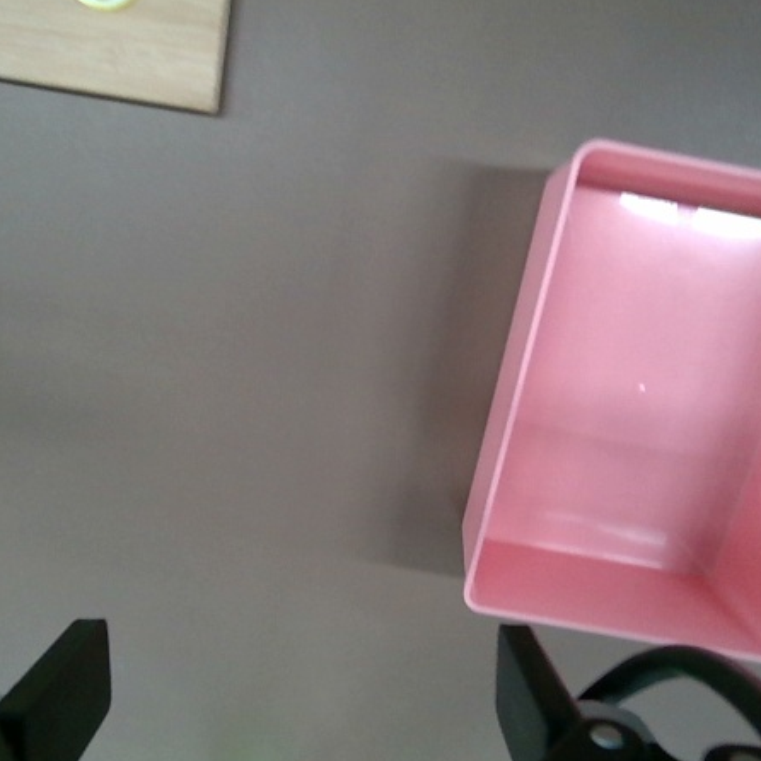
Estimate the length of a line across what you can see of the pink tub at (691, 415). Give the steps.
Real size ≈ 32.2 cm
Opposite edges: (644, 638), (736, 167)
Size in the image = sqrt((736 - 644)^2 + (638 - 167)^2) = 480 px
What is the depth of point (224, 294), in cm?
51.5
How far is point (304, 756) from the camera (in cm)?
63.0
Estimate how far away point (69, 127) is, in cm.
48.6
